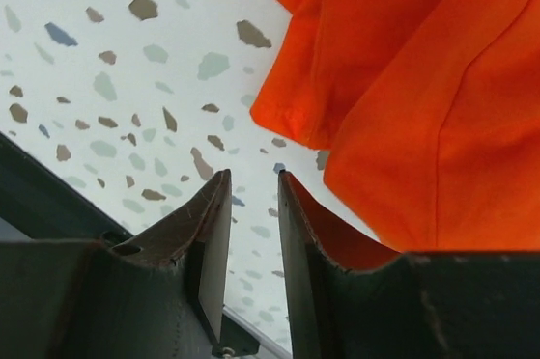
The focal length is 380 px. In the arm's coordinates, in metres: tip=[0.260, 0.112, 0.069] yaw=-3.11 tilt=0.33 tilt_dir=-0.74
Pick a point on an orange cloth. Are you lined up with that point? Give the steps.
Orange cloth: pixel (415, 69)
Spot straight below the gripper: (279, 107)
Error right in the image ≈ 0.055 m
Error up in the image ≈ 0.035 m
Image right, in the arm's axes = (cos(yaw), sin(yaw)) = (cos(-3.11), sin(-3.11)) = (-1.000, -0.032)
Image up, in the arm's axes = (-sin(yaw), cos(yaw)) = (0.032, -1.000)
Move = error right × image right + error up × image up = 0.055 × (-1.000, -0.032) + 0.035 × (0.032, -1.000) = (-0.054, -0.037) m
New position = tip + move = (0.260, 0.112) + (-0.054, -0.037) = (0.206, 0.075) m
Length of the move = √((-0.054)² + (-0.037)²) = 0.065 m
Lined up (within 0.02 m)? 0.065 ≥ 0.02, so no
